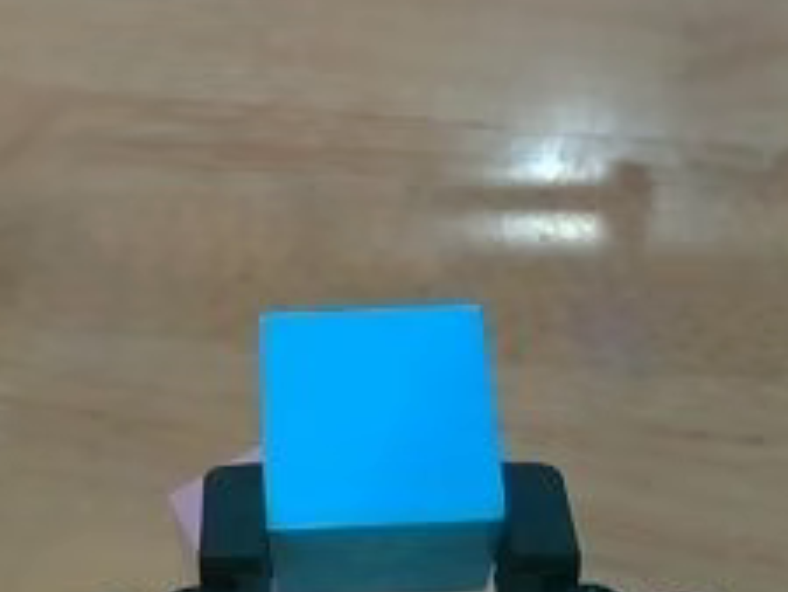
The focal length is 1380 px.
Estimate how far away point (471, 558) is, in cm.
16.9
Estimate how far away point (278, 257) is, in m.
0.309
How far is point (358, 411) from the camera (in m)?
0.170
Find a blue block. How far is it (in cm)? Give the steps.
Location: (379, 443)
Opposite edges: (263, 457), (498, 447)
Size in the image = √((498 − 263)² + (457 − 447)²) = 235 px
Physical size ≈ 2.8 cm
Depth = focal length × physical size / size in the image = 1380 × 2.8 / 235 = 16.4 cm
